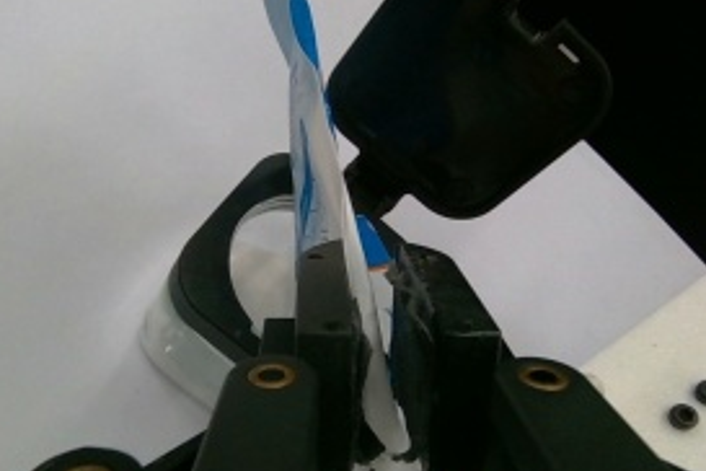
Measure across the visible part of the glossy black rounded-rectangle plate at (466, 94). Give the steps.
Actual span ≈ 7.3 cm
Edge pixels: (379, 8), (540, 169)
Apparent span = √((540 − 379)² + (169 − 8)²) = 228 px
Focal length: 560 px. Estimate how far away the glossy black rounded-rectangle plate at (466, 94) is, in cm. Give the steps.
Depth = focal length × actual span / apparent span = 560 × 7.3 / 228 = 17.9 cm
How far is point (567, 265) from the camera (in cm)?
37.1
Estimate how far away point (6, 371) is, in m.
0.211
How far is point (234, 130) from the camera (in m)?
0.295
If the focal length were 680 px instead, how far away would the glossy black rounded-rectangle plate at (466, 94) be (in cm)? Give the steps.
Depth = focal length × actual span / apparent span = 680 × 7.3 / 228 = 21.8 cm
